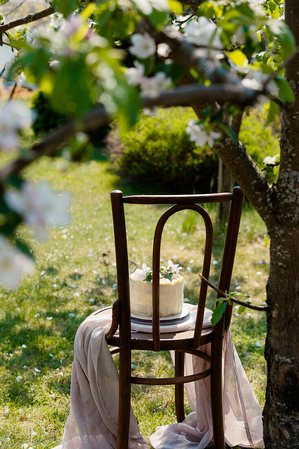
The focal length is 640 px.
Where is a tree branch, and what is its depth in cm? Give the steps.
Position in the image: (227, 144)
Endpoints: (144, 21), (270, 225)
Apparent span = sqrt((270 - 144)^2 + (225 - 21)^2) = 240 px
Actual span ≈ 62.3 cm
Distance from the camera = focal length * actual span / apparent span = 640 * 62.3 / 240 = 166.1 cm
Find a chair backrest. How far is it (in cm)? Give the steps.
Position in the image: (156, 247)
Endpoints: (123, 345), (210, 193)
Apparent span = sqrt((210 - 123)^2 + (345 - 193)^2) = 175 px
Actual span ≈ 52.0 cm
Distance from the camera = focal length * actual span / apparent span = 640 * 52.0 / 175 = 190.2 cm
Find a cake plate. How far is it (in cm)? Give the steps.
Position in the image: (165, 322)
Endpoints: (130, 325), (196, 319)
Apparent span = sqrt((196 - 130)^2 + (325 - 319)^2) = 66 px
Actual span ≈ 20.9 cm
Distance from the camera = focal length * actual span / apparent span = 640 * 20.9 / 66 = 202.7 cm
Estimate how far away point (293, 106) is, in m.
1.637
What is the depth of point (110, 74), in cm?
114.1
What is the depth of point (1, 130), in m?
1.212
